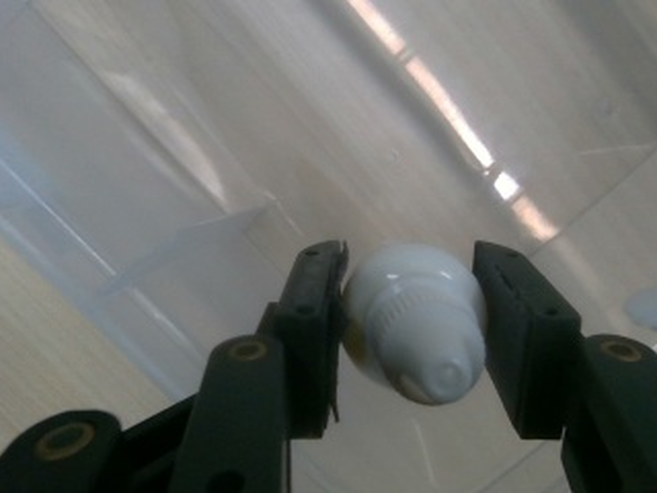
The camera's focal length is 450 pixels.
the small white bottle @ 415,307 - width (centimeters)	2.5
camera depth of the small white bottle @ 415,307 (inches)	3.1
